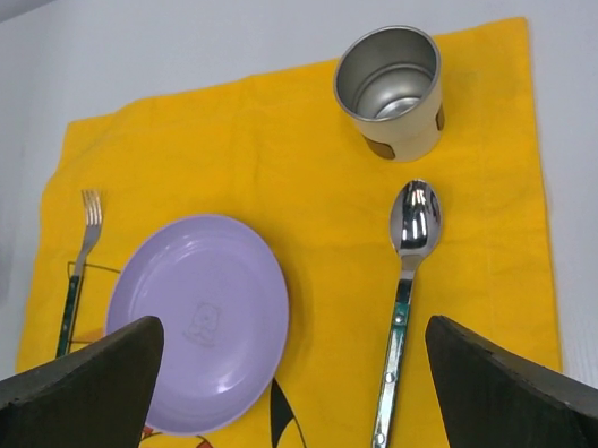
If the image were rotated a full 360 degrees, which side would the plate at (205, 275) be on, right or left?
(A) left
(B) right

A

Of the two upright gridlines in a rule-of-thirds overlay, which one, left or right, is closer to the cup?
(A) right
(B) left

A

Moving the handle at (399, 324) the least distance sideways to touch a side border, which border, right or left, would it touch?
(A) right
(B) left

A

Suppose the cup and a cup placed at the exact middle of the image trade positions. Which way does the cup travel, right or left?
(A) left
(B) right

B

